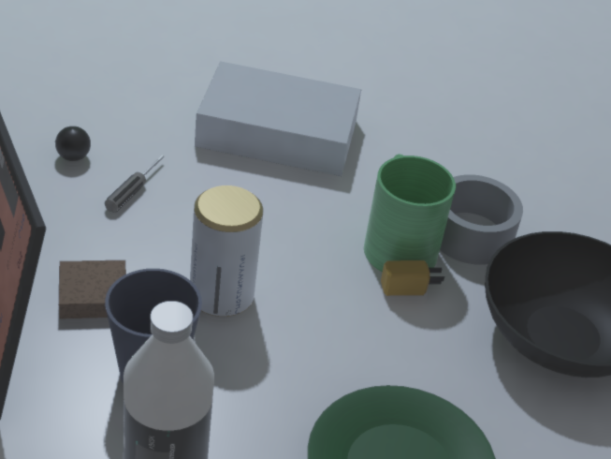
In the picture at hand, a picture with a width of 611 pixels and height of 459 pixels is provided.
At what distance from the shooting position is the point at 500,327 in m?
1.100

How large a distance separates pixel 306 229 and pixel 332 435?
29.0 centimetres

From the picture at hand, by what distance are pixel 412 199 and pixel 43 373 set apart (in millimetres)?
433

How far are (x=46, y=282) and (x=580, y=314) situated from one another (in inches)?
21.70

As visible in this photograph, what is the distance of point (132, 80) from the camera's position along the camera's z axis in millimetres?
1417

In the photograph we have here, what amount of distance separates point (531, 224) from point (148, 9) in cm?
60.9

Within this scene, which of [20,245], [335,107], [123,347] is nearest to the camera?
[20,245]

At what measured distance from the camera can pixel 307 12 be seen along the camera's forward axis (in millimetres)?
1583

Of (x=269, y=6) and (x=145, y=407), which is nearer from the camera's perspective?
(x=145, y=407)

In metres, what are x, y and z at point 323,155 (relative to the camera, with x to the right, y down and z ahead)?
(0.020, -0.085, 1.303)

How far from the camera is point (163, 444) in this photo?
869 millimetres

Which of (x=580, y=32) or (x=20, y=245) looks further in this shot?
(x=580, y=32)

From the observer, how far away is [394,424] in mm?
1049

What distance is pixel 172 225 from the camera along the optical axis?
1225mm

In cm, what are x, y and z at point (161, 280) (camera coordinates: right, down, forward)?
(-13.2, 4.7, 104.1)

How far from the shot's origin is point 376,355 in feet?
3.662

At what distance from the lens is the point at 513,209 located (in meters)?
1.239
